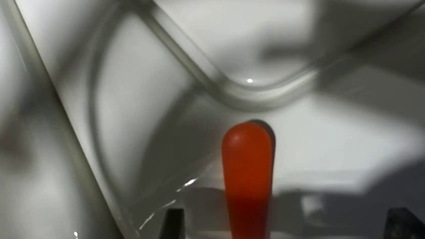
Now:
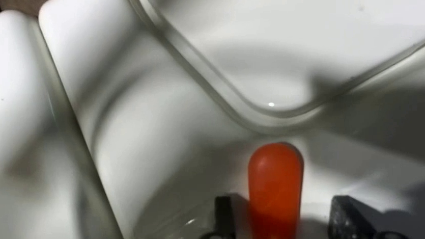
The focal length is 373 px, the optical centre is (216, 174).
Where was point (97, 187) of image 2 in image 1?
[83, 160]
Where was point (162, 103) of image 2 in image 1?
[141, 78]
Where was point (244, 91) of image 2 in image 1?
[222, 67]
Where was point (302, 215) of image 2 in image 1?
[276, 188]
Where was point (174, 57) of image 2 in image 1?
[152, 30]
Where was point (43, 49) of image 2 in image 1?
[17, 18]
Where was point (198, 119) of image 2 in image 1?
[177, 95]
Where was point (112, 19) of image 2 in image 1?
out of view
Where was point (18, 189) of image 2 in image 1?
[4, 163]
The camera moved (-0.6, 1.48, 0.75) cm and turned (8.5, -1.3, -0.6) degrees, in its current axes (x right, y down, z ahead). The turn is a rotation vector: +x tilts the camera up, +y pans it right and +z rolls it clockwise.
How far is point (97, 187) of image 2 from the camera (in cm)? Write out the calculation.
Same point in image 1: (83, 160)
Lens distortion: small
Without the rotation = (83, 160) rotated by (-8.5, 1.3, 0.6) degrees = (92, 214)
Disparity in y = 214 - 187 = 27 px
Pixels from centre = 214 - 174 = 40 px
Depth = (focal length * move down - pixels from centre * move ahead) / disparity = (373 * 1.48 - 40 * 0.75) / 27 = (552.04 - 30) / 27 = 522.04 / 27 = 19.3 cm
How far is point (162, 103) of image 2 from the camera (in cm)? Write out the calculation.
Same point in image 1: (141, 78)
Lens distortion: small
Without the rotation = (141, 78) rotated by (-8.5, 1.3, 0.6) degrees = (152, 135)
Disparity in y = 135 - 103 = 32 px
Pixels from centre = 135 - 174 = -39 px
Depth = (focal length * move down - pixels from centre * move ahead) / disparity = (373 * 1.48 - (-39) * 0.75) / 32 = (552.04 - (-29.25)) / 32 = 581.29 / 32 = 18.2 cm
